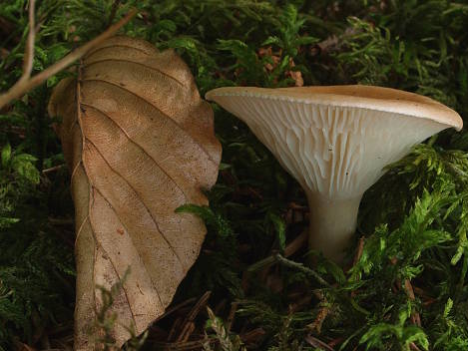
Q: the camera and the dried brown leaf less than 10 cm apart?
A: No.
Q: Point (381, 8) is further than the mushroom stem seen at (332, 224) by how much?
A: 4.0 cm.
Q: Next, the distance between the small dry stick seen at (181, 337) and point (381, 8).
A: 10.3 cm.
